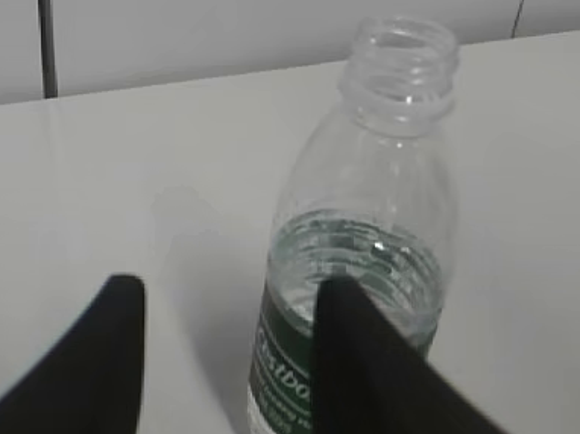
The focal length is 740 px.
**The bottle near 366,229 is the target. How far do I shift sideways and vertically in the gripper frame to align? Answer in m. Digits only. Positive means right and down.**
(+0.040, +0.041)

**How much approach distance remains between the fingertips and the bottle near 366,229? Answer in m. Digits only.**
0.097

